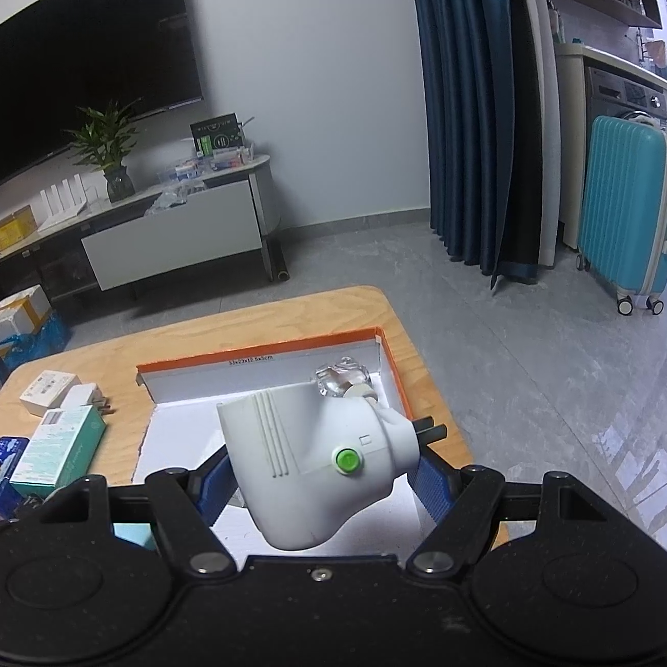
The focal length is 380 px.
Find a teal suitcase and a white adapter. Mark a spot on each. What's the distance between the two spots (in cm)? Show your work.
Teal suitcase: pixel (614, 204), depth ≈ 86.9 cm
White adapter: pixel (312, 457), depth ≈ 10.3 cm
Offset in the image plane ≈ 105.9 cm
Depth offset = 86.9 − 10.3 = 76.6 cm
Distance = √(offset in the image plane² + depth offset²) = √(105.9² + 76.6²) = 130.7 cm
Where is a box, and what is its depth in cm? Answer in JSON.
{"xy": [58, 454], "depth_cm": 26.9}
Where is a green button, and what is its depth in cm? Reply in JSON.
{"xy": [349, 462], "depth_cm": 10.4}
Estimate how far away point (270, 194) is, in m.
1.250
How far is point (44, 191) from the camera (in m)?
1.203
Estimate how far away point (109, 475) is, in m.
0.285
